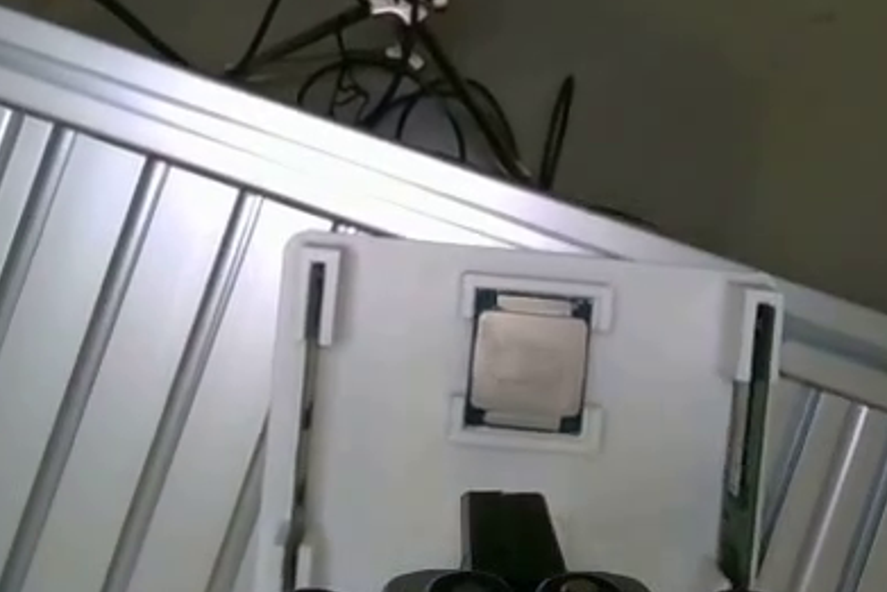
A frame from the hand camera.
How wide is the square silver processor chip where the fingers would close on it, in mm? A rough figure will do. Number only.
43
depth from camera for the square silver processor chip
Give it in mm. A rough figure will do. Number only.
339
